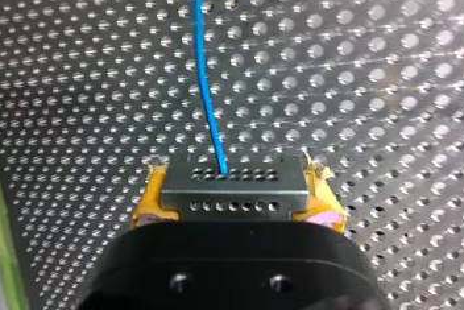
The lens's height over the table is 11.2in.
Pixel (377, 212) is 0.0in above the table.
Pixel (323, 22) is 0.0in above the table.
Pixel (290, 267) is 8.7in above the table.
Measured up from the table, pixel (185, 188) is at 7.6in.
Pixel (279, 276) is 8.8in above the table.
